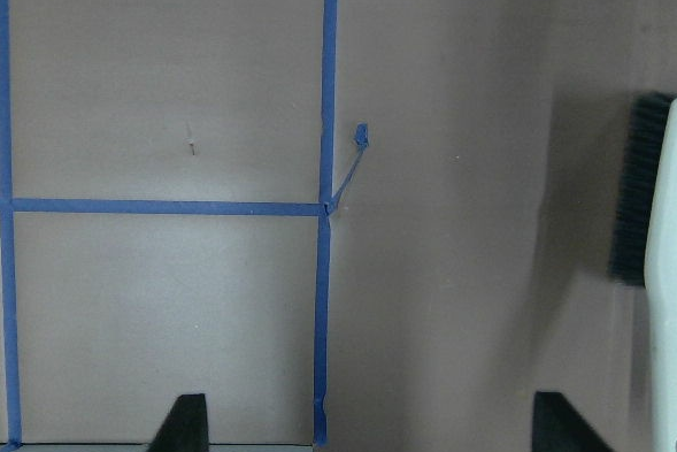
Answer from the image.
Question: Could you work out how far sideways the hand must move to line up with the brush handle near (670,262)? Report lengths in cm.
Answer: right 22.2cm

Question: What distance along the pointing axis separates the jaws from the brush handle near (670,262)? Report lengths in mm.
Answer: 214mm

